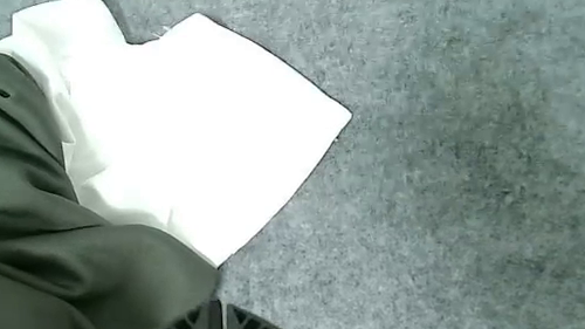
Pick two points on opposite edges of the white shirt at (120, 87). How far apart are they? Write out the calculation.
True size ≈ 17.1 cm
Endpoints: (18, 13), (283, 205)
Size in pixels = √((283 − 18)² + (205 − 13)²) = 327 px
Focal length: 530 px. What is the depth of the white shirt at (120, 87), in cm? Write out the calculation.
Depth = focal length × true size ÷ size in pixels = 530 × 17.1 ÷ 327 = 27.7 cm
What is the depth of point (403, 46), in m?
0.261
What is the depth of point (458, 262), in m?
0.267
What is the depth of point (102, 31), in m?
0.275
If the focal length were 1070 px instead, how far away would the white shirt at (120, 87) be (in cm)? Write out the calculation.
Depth = focal length × true size ÷ size in pixels = 1070 × 17.1 ÷ 327 = 56.0 cm
